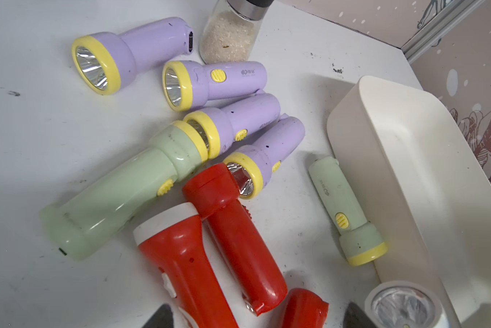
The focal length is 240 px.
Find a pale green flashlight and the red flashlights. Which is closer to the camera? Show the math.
Pale green flashlight: pixel (344, 207), depth ≈ 27.9 cm
Red flashlights: pixel (237, 240), depth ≈ 20.2 cm
Compare the depths: 20.2 < 27.9
Answer: red flashlights
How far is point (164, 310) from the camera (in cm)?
8.9
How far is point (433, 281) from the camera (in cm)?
23.6
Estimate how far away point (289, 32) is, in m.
0.440
